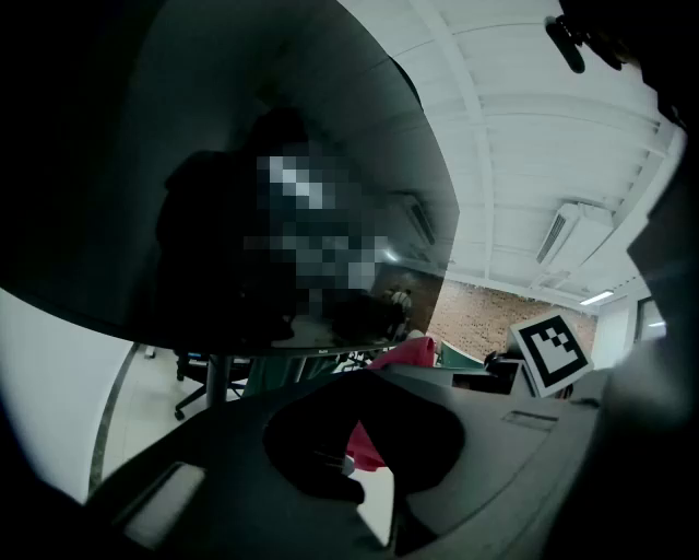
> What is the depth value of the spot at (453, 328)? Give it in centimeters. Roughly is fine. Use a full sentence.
The distance between the lens and the spot at (453, 328) is 422 centimeters.
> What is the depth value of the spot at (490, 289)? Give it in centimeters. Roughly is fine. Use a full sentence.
The distance between the lens and the spot at (490, 289) is 373 centimeters.
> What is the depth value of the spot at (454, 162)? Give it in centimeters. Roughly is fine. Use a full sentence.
The distance between the lens and the spot at (454, 162) is 151 centimeters.
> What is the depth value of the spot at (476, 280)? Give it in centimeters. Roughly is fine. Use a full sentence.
The distance between the lens and the spot at (476, 280) is 405 centimeters.
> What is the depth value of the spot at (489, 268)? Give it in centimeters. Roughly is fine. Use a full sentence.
The distance between the lens and the spot at (489, 268) is 355 centimeters.
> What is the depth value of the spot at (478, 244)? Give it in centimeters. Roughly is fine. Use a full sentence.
The distance between the lens and the spot at (478, 244) is 289 centimeters.
